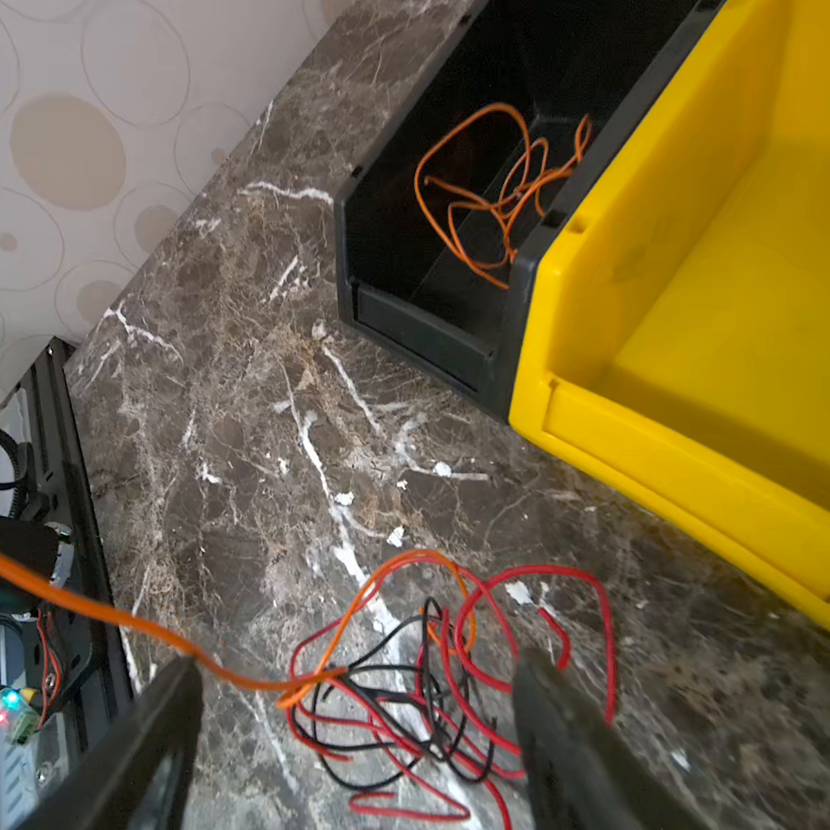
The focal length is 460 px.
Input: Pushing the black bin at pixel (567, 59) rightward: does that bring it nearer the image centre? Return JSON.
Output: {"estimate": "no"}
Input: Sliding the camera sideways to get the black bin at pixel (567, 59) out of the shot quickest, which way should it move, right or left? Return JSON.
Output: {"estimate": "left"}
